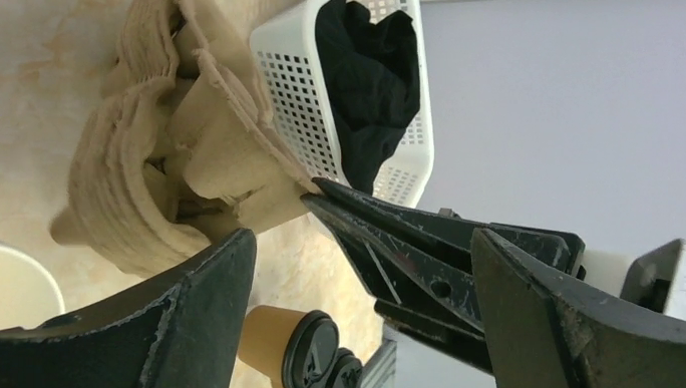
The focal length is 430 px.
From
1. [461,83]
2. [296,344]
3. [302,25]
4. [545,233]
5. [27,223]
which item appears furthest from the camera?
[461,83]

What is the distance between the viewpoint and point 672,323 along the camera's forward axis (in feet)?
0.225

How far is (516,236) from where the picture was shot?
199mm

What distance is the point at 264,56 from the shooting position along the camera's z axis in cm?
41.9

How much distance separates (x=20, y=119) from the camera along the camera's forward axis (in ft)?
0.931

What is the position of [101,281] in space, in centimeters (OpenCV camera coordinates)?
(-19.0, 6.8, 34.9)

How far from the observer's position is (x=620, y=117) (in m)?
0.681

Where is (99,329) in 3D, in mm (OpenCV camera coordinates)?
(-35, 20, 65)

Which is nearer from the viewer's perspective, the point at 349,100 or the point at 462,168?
the point at 349,100

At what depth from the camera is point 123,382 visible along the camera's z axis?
7.1cm

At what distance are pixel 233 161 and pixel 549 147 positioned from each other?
2.220 feet

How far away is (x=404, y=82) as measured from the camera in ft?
1.722

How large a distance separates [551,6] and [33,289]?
78.1 centimetres

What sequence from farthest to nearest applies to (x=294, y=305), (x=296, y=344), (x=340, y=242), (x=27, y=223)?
(x=294, y=305) → (x=296, y=344) → (x=27, y=223) → (x=340, y=242)

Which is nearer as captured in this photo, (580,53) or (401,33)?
(401,33)

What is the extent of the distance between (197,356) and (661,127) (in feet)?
2.578

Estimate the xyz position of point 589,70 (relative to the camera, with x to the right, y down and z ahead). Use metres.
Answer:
(0.408, -0.204, 0.689)

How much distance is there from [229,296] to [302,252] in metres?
0.479

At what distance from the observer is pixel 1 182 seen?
28.0 cm

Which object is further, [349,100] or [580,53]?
[580,53]

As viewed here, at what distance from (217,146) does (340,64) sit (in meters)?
0.255

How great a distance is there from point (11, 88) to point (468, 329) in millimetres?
307

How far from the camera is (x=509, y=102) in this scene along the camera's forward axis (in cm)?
76.1
